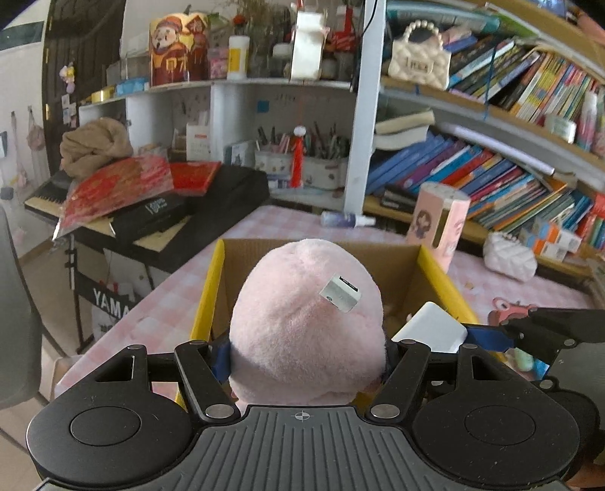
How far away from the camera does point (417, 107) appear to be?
61.6 cm

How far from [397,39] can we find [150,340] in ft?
2.257

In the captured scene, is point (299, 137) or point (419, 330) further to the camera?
point (299, 137)

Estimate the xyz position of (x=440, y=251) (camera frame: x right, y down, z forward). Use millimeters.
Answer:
(206, -14, 394)

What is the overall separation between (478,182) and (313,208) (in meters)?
0.419

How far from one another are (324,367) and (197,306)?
31.4cm

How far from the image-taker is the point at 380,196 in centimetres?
65.8

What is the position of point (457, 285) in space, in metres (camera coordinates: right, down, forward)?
(0.279, 0.045, 0.459)

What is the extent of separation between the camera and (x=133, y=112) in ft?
2.511

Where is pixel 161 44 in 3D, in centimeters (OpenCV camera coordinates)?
(-40.8, -62.1, 55.1)

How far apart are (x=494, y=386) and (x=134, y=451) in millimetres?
91

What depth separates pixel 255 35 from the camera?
576 millimetres

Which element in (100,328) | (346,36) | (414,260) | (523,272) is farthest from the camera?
(100,328)

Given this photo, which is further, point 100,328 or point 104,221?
point 100,328

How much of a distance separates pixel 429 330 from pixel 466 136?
0.518m

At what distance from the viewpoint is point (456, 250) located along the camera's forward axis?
573mm

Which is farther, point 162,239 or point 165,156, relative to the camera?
point 165,156

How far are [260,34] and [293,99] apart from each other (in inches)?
10.38

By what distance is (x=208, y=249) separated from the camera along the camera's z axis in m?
0.487

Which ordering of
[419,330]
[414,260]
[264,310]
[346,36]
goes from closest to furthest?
[264,310] → [419,330] → [414,260] → [346,36]

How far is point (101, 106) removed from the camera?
832mm

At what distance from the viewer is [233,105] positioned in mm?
736

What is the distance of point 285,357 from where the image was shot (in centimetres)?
9.8
